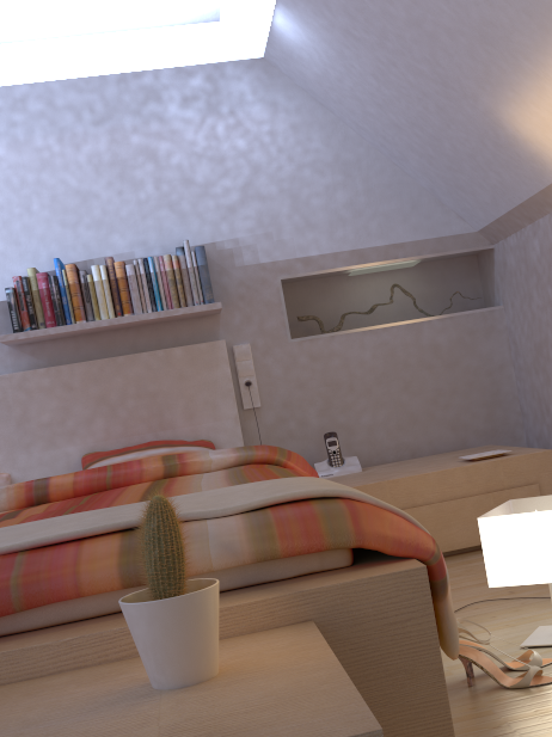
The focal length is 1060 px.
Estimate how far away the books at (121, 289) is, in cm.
452.7
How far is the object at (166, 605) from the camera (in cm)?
152.5
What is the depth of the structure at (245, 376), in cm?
474.8
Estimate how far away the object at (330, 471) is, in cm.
462.6
